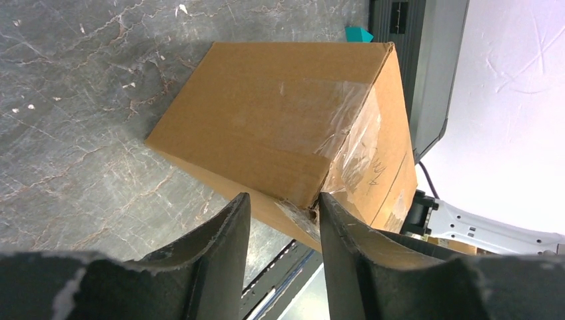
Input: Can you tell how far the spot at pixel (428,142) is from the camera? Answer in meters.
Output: It's 0.571 meters away.
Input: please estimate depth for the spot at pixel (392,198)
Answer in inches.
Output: Roughly 9.8 inches from the viewpoint.
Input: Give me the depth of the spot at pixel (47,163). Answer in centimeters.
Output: Maybe 18.1 centimeters.
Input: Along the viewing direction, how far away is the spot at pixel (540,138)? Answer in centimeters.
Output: Depth: 63.2 centimeters.
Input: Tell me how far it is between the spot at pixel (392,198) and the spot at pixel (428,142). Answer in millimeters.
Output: Roughly 380 millimeters in a straight line.
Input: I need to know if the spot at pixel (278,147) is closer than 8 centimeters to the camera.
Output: No.
